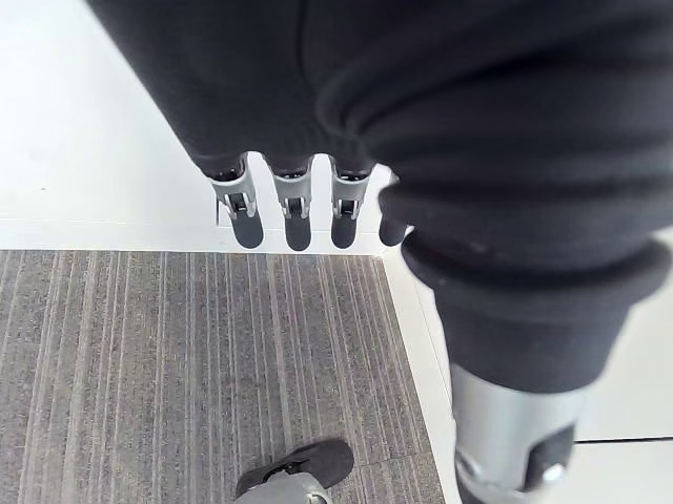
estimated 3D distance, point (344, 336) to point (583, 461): 16.6 in
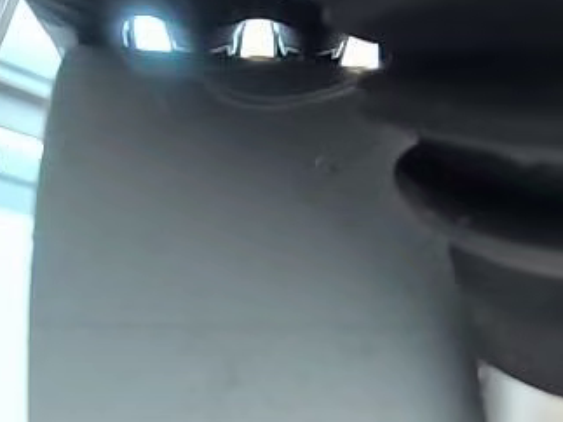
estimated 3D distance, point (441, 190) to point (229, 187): 1.3 in
